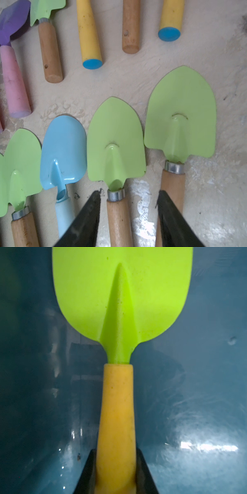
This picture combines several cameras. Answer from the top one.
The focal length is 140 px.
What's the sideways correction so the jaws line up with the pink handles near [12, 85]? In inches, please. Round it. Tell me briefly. About 7 inches to the left.
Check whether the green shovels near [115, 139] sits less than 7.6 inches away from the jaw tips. yes
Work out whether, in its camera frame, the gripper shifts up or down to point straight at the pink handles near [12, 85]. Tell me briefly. Should be up.
